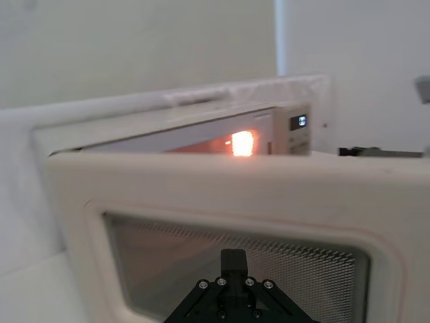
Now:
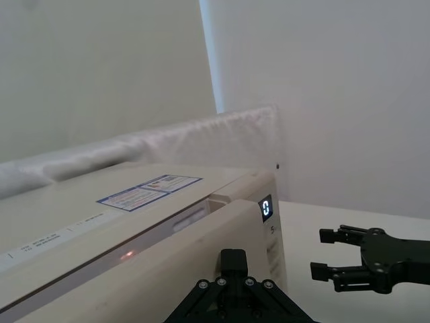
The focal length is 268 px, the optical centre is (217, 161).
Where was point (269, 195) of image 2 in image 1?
[305, 114]
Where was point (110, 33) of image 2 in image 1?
[208, 10]
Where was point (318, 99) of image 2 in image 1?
[368, 69]
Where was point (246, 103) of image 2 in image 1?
[305, 70]
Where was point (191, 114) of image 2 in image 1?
[258, 75]
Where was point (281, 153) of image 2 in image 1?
[330, 114]
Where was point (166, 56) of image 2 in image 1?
[244, 28]
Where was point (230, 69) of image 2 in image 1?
[295, 40]
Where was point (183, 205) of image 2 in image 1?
[260, 108]
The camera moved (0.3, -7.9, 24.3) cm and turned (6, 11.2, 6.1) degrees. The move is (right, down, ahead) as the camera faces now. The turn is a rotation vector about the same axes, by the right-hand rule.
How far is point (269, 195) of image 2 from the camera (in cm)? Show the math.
In image 1: (305, 114)
Lens distortion: small
Corrected for the turn = (305, 114) rotated by (-6, -11.2, -6.1) degrees = (245, 138)
Disparity in y = 138 − 195 = -57 px
Pixels from centre = 138 − 161 = -23 px
Depth = (focal length × move down − pixels from centre × move ahead) / disparity = (268 × (-7.9) − (-23) × 24.3) / (-57) = (-2117.2 − (-558.9)) / (-57) = -1558.3 / (-57) = 27.3 cm
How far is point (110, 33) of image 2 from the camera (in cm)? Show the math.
In image 1: (208, 10)
Lens distortion: small
Corrected for the turn = (208, 10) rotated by (-6, -11.2, -6.1) degrees = (142, 46)
Disparity in x = 142 − 110 = 32 px
Pixels from centre = 142 − 217 = -75 px
Depth = (focal length × move right − pixels from centre × move ahead) / disparity = (268 × 0.3 − (-75) × 24.3) / 32 = (80.4 − (-1822.5)) / 32 = 1902.9 / 32 = 59.5 cm
